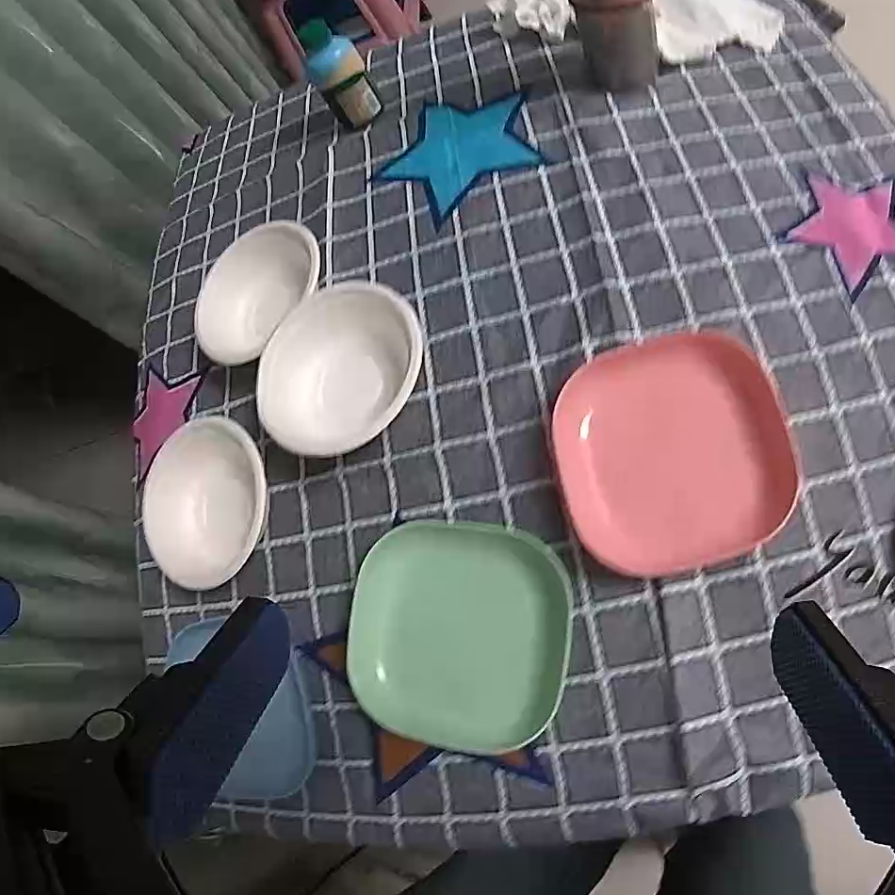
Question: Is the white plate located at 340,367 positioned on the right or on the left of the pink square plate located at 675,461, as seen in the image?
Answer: Left

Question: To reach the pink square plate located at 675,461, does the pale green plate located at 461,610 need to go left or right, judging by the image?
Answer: Right

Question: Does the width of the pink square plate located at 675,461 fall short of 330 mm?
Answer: Yep

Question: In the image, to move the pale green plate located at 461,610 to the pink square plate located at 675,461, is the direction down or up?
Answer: Up

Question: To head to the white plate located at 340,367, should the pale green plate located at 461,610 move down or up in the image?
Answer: Up

